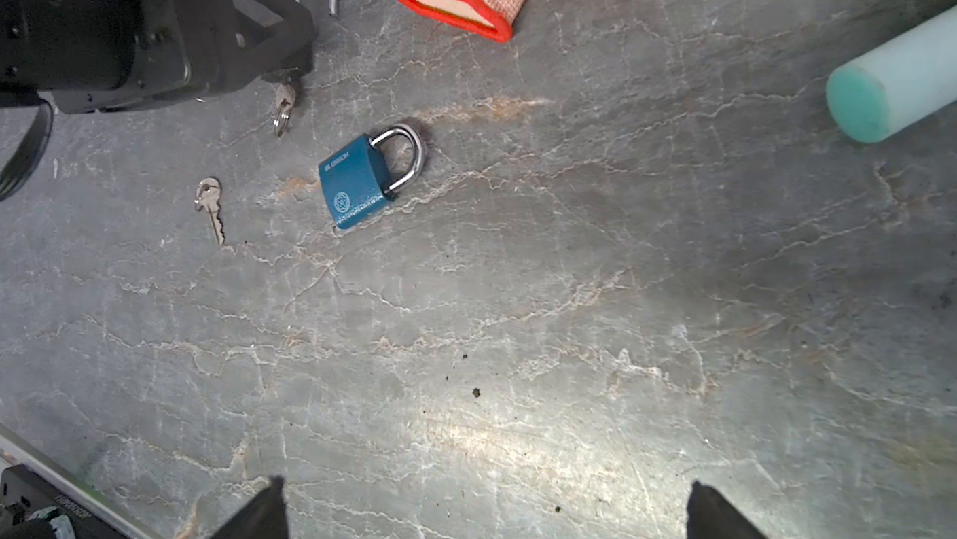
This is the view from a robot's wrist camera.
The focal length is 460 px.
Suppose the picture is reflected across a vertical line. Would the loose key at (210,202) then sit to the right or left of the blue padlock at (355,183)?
Right.
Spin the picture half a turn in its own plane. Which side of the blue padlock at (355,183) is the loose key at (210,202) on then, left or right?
Right.
